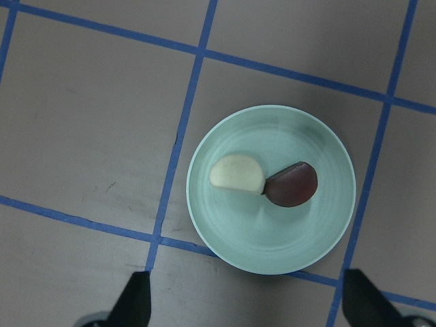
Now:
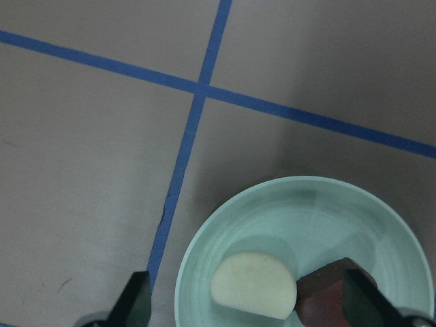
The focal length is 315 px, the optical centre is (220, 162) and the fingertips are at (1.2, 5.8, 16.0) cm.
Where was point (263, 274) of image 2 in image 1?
[243, 165]
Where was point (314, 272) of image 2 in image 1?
[278, 172]
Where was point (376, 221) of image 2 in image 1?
[318, 137]
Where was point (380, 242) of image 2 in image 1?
[322, 152]
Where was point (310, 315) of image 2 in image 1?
[274, 192]
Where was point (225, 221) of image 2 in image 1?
[219, 138]
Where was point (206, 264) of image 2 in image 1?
[206, 169]
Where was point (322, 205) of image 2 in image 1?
[283, 128]
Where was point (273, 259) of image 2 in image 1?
[249, 157]
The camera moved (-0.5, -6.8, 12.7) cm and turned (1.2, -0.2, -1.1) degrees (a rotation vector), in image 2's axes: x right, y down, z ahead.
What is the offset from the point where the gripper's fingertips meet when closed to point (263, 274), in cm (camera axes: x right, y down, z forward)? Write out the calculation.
In image 1: (243, 165)
Lens distortion: small
Corrected for the turn = (243, 165) rotated by (-1.2, 0.2, 1.1) degrees = (244, 172)
Shift in y = 172 - 274 = -102 px
Pixels from centre = 172 - 162 = 10 px
Depth = (focal length * move down - pixels from centre * move ahead) / shift = (315 * (-6.8) - 10 * 12.7) / (-102) = (-2142 - 127) / (-102) = -2269 / (-102) = 22.2 cm
Right of the camera = (x - centre x) * depth / focal length = (263 - 220) * 22.2 / 315 = 3.0 cm
Down from the camera = (y - centre y) * depth / focal length = (274 - 162) * 22.2 / 315 = 7.9 cm
Offset = (right, down, depth) - fingertips = (3.0, 7.9, 22.2) - (1.2, 5.8, 16.0) = (1.8, 2.1, 6.2) cm
Would the fingertips close on that exact spot? no
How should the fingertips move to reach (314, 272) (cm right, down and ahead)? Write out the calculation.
In image 1: (278, 172)
Lens distortion: small
Corrected for the turn = (278, 172) rotated by (-1.2, 0.2, 1.1) degrees = (279, 180)
Shift in y = 180 - 272 = -92 px
Pixels from centre = 180 - 162 = 18 px
Depth = (focal length * move down - pixels from centre * move ahead) / shift = (315 * (-6.8) - 18 * 12.7) / (-92) = (-2142 - 228.6) / (-92) = -2370.6 / (-92) = 25.8 cm
Right of the camera = (x - centre x) * depth / focal length = (314 - 220) * 25.8 / 315 = 7.7 cm
Down from the camera = (y - centre y) * depth / focal length = (272 - 162) * 25.8 / 315 = 9.0 cm
Offset = (right, down, depth) - fingertips = (7.7, 9.0, 25.8) - (1.2, 5.8, 16.0) = (6.5, 3.2, 9.8) cm
Would the fingertips close on that exact spot? no
